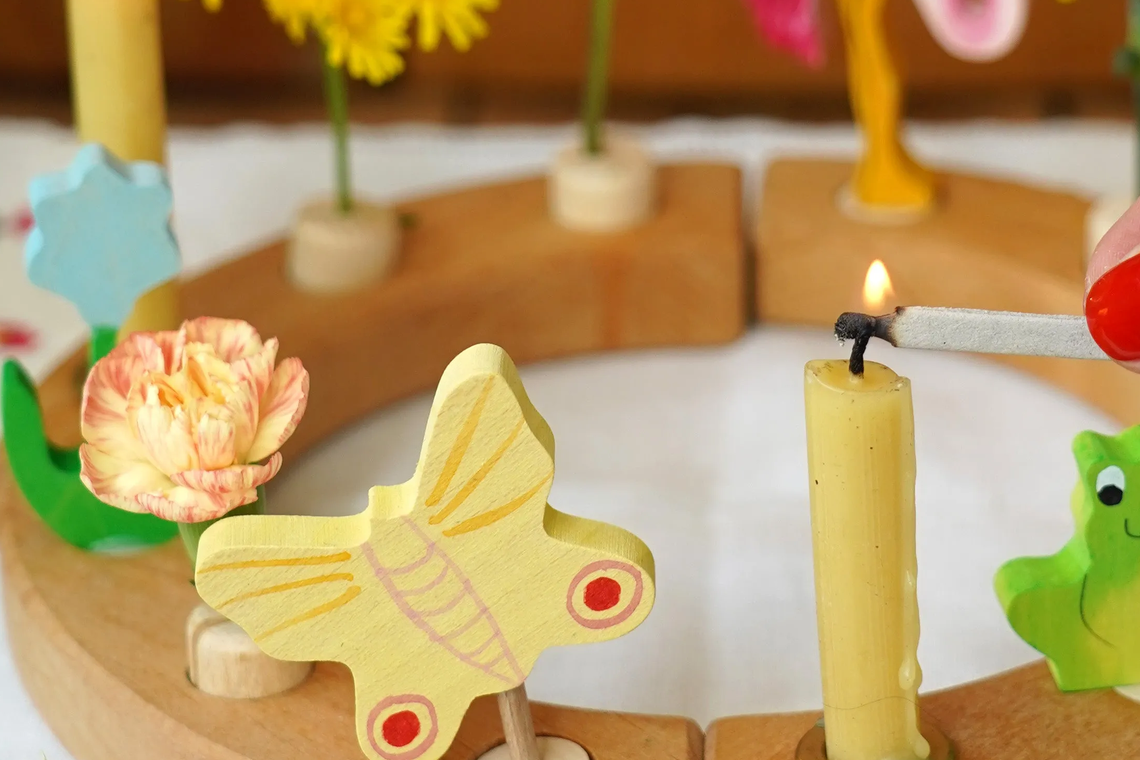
[request] Can you tell whether the wooden butterfly figure @ [433, 570] is broader than 5 cm?
[reply] Yes
[request] How long does the blue wooden flower figure @ [102, 284] measure from end to end? [cm]
[reply] 8.0 cm
[request] How far does the camera sit from the wooden butterfly figure @ [433, 570]? [cm]
[reply] 74.6 cm
[request] How far is the blue wooden flower figure @ [102, 284] to the yellow beeswax candle @ [118, 35]? [cm]
[reply] 5.5 cm
